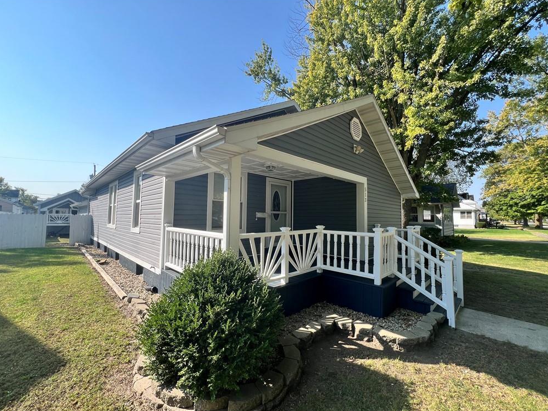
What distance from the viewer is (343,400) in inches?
95.9

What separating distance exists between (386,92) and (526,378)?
13403 mm

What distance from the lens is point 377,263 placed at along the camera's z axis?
4375 mm

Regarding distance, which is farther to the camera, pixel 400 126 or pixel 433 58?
pixel 400 126

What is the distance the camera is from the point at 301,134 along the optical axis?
187 inches

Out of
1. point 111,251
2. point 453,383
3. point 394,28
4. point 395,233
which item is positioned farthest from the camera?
point 394,28

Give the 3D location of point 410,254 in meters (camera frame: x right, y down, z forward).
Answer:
(2.99, 1.07, 5.20)

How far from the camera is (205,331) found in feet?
7.28

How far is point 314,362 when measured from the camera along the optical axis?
10.1ft

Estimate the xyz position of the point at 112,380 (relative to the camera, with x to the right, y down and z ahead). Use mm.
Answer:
(-1810, 1962, 2626)

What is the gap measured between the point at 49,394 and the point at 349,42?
59.9ft

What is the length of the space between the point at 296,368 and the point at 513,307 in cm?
545

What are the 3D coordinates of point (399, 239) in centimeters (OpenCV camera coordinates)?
(255, 69, 485)

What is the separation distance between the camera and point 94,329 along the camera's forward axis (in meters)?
3.76

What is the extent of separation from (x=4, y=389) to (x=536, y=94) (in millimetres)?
22732

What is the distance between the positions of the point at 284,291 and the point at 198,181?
3292mm

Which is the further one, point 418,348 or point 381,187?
point 381,187

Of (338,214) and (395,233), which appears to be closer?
(395,233)

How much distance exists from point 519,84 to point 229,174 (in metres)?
18.7

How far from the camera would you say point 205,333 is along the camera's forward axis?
2.22 m

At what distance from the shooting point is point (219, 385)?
207 centimetres

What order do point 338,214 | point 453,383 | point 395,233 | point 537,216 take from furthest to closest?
point 537,216
point 338,214
point 395,233
point 453,383

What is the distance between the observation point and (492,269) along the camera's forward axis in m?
8.85
